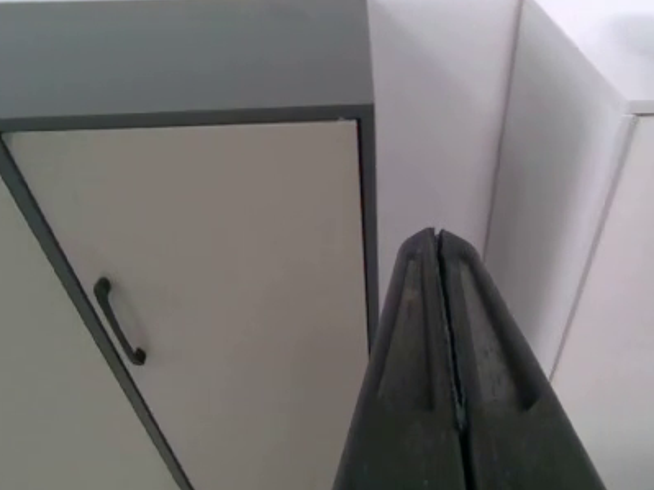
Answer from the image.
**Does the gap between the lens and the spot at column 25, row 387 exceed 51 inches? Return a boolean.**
false

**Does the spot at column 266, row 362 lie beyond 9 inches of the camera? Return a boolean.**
true

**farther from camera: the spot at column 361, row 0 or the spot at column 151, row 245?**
spot at column 361, row 0

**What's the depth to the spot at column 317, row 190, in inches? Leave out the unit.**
15.6

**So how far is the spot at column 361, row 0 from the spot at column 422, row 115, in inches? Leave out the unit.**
6.1

